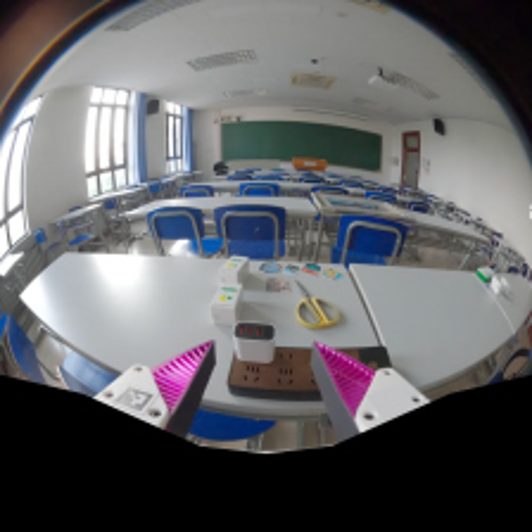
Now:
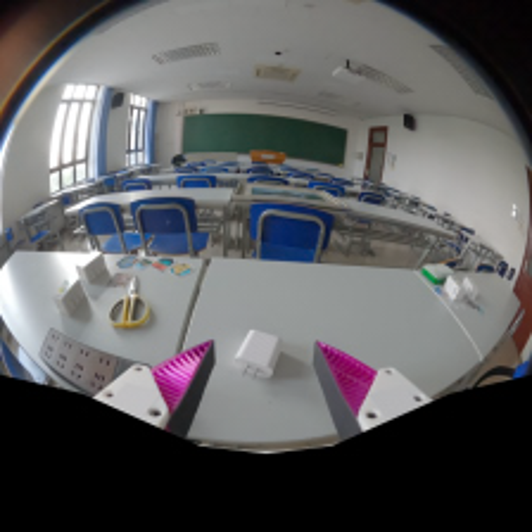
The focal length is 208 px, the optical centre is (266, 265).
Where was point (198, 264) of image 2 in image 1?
[343, 269]
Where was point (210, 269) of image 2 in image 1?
[355, 274]
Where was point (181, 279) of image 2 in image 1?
[337, 282]
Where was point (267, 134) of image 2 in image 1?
[305, 141]
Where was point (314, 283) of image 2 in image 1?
[425, 283]
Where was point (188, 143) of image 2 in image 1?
[228, 150]
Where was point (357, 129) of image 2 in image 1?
[390, 134]
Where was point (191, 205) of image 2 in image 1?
[281, 213]
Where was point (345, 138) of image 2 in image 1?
[380, 144]
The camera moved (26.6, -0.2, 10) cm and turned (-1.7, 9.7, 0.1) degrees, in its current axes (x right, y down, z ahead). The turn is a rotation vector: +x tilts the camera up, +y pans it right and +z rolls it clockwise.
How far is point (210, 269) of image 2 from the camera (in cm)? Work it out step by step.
Same point in image 1: (355, 274)
Lens distortion: too large to triangulate
Estimated depth: about 43.8 cm
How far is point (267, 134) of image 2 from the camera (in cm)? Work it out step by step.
Same point in image 1: (305, 141)
Lens distortion: too large to triangulate
Estimated depth: about 591.8 cm
